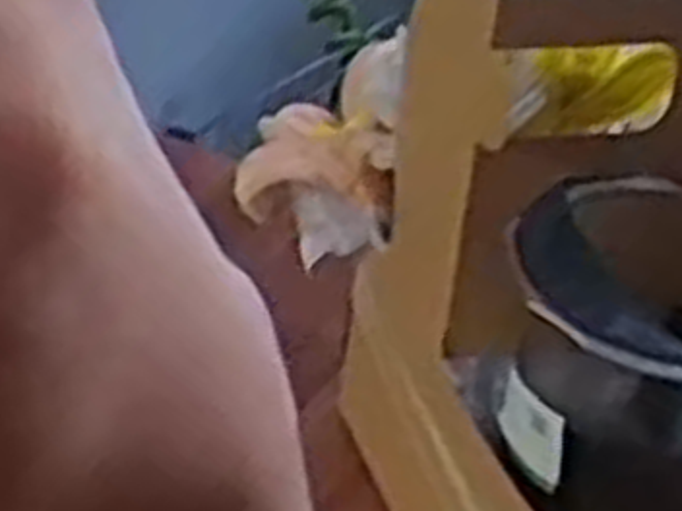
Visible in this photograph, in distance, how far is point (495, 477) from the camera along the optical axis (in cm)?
49.2

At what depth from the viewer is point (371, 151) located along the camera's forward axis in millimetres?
543

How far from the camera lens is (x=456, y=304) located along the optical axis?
1.711ft

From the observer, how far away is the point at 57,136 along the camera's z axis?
0.129 m

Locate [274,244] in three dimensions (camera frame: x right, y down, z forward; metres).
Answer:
(-0.030, -0.005, 0.696)

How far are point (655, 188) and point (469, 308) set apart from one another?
7.0cm

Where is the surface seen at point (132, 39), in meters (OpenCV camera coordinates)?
(-0.307, -0.319, 2.275)

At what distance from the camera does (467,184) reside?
49.5 centimetres

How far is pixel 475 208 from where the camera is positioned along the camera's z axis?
0.498 meters

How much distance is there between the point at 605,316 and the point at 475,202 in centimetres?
6.2

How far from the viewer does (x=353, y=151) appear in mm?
545

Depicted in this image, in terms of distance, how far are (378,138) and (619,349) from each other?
0.130 metres

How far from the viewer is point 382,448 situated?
1.919 feet

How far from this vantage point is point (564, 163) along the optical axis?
50.6 centimetres

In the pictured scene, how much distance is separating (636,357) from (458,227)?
0.081 m

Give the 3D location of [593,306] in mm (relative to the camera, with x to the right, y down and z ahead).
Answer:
(73, 15, 461)

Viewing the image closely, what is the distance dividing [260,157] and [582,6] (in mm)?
156
